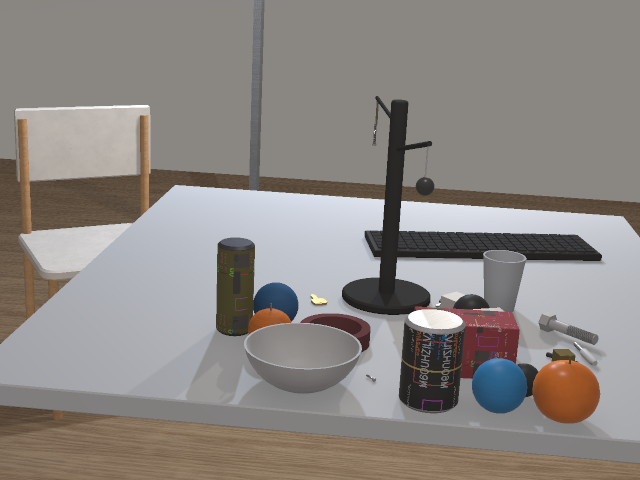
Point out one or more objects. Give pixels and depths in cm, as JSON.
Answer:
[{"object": "bowl", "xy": [302, 353], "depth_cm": 126.9}, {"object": "can", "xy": [235, 285], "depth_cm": 133.2}]

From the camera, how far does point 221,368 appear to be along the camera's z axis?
4.105 feet

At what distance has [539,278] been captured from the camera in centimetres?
167.6

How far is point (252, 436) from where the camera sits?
2738mm

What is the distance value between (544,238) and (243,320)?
0.76 meters

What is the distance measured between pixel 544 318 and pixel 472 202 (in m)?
4.17

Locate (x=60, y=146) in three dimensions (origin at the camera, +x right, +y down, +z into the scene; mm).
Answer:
(-807, -291, 2955)

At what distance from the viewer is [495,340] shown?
48.80 inches

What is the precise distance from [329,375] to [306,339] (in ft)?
0.43

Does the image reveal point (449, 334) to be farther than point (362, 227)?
No

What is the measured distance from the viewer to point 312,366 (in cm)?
125.7

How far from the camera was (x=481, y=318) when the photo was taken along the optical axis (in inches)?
49.83

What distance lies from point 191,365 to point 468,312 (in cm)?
37.8

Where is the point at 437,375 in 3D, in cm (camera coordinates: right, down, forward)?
(14.1, 16.2, 113.6)

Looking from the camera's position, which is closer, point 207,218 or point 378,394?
point 378,394

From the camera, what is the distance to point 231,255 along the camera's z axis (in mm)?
1320

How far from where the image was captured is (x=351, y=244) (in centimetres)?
182.1

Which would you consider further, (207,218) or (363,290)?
(207,218)
